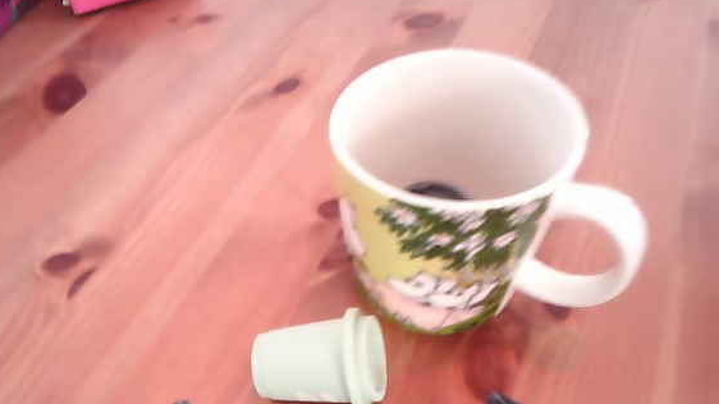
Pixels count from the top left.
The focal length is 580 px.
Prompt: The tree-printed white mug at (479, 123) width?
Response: Roughly 8 centimeters.

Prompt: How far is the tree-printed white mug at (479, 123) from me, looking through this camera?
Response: Roughly 22 centimeters.

